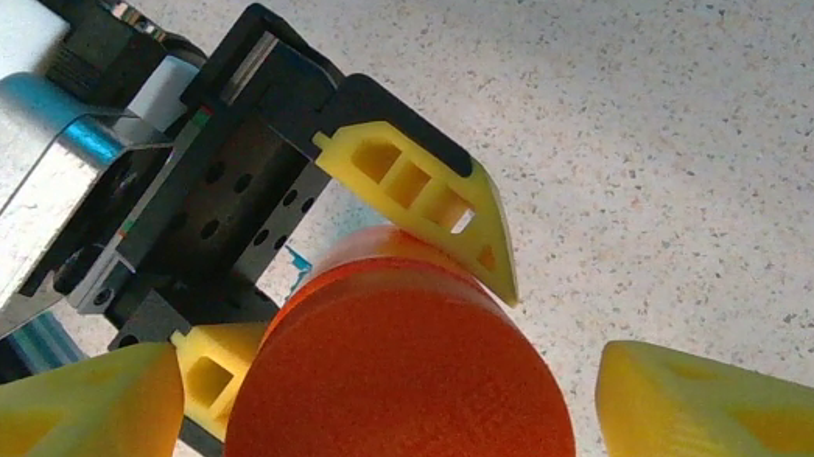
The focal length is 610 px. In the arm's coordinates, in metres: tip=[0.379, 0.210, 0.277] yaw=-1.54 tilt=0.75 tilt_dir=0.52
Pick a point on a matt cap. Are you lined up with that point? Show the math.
Matt cap: at (400, 389)
Where the gripper would land if it went straight down: (387, 372)
Error right in the picture ≈ 0.005 m
Error up in the picture ≈ -0.001 m
Picture right, in the arm's axes = (cos(yaw), sin(yaw)) = (cos(-1.54), sin(-1.54)) = (0.031, -1.000)
Picture up, in the arm's axes = (-sin(yaw), cos(yaw)) = (1.000, 0.031)
Move = error right × picture right + error up × picture up = 0.005 × (0.031, -1.000) + (-0.001) × (1.000, 0.031) = (-0.001, -0.005) m
Goal = tip + move = (0.379, 0.210) + (-0.001, -0.005) = (0.378, 0.205) m
Distance to move = √((-0.001)² + (-0.005)²) = 0.005 m
Lined up (within 0.02 m)? 0.005 < 0.02, so yes
